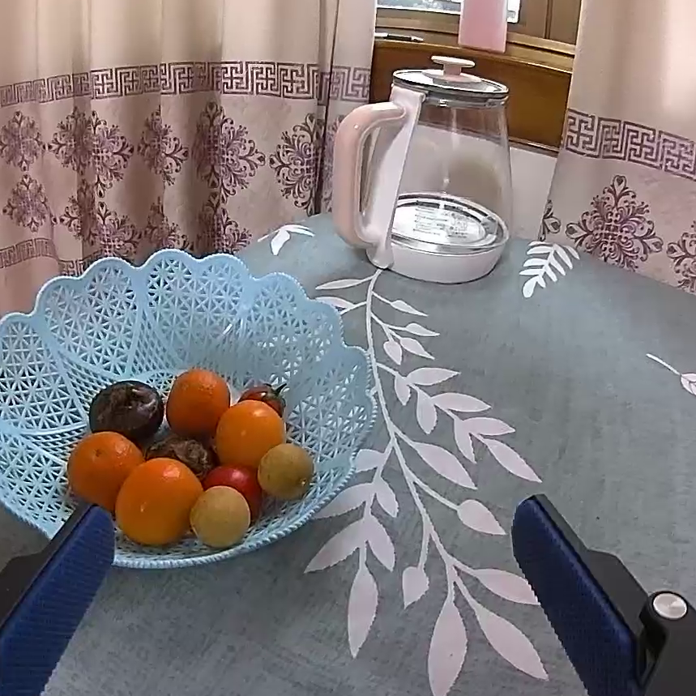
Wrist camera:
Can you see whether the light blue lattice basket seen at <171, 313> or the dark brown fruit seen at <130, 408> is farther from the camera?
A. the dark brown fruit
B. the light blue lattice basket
B.
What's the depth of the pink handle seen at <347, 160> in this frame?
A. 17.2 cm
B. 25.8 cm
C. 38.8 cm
C.
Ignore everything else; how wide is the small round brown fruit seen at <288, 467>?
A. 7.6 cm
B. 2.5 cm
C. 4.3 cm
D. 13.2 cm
B.
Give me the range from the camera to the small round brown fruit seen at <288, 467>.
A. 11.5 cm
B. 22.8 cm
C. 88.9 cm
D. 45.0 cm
B.
